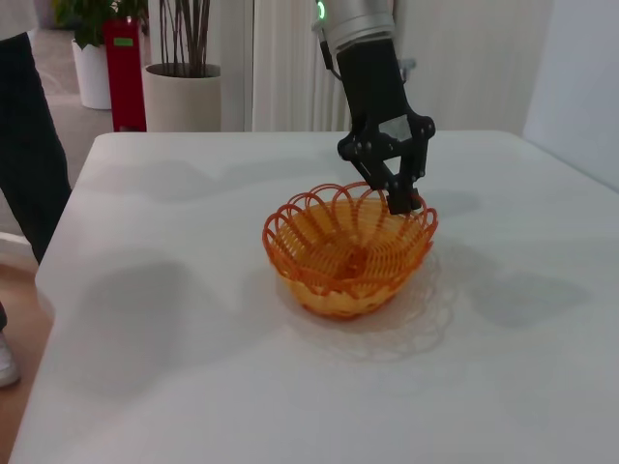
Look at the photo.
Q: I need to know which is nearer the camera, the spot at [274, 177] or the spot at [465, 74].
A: spot at [274, 177]
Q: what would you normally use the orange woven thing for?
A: it's for holding things like fruit, bread or snacks.
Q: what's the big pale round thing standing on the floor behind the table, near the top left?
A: a plant pot
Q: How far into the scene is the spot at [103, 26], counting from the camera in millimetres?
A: 2773
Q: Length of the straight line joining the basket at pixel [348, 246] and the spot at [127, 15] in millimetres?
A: 2608
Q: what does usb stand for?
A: universal serial bus
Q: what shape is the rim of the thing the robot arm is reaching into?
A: round with a looped edge
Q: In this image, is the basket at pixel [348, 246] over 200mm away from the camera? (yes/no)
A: Yes.
